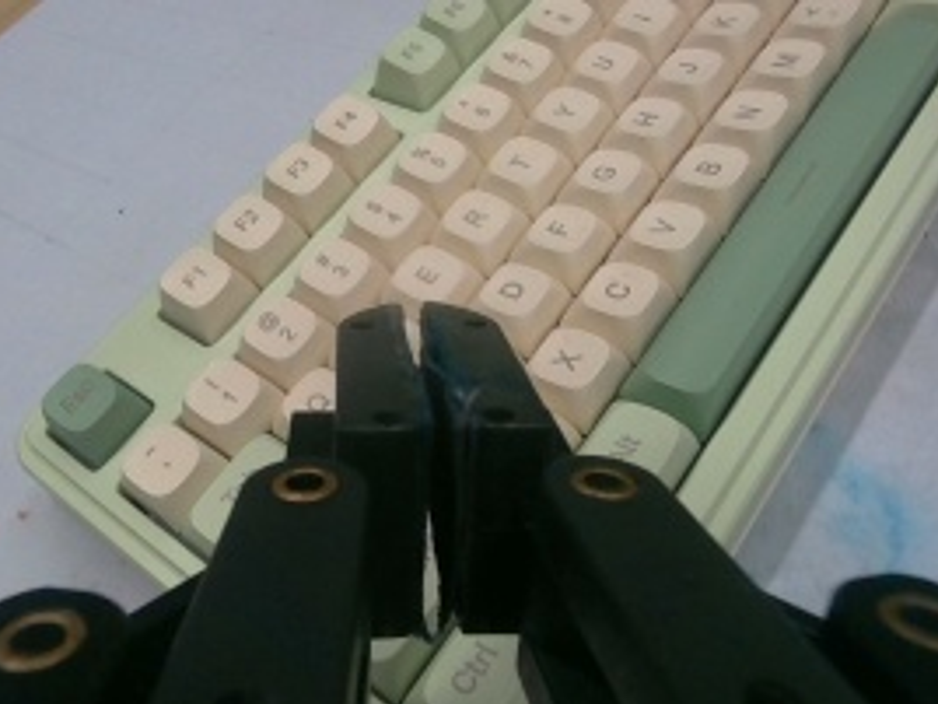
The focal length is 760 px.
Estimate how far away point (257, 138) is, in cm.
26.4
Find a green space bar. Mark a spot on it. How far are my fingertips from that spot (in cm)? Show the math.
Where the fingertips would meet: at (405, 388), depth ≈ 10.8 cm
Green space bar: at (694, 369), depth ≈ 14.0 cm
Forward = object depth − fingertip depth = 14.0 − 10.8 = 3.2 cm
Right of the fingertips ≈ 5.5 cm
Down from the fingertips ≈ -0.5 cm
Total distance = √(forward² + right² + down²) = √(3.2² + 5.5² + (-0.5)²) = 6.4 cm
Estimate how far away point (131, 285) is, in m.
0.24
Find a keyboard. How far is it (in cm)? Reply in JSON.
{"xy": [635, 173], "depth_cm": 16.6}
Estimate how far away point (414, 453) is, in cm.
8.4
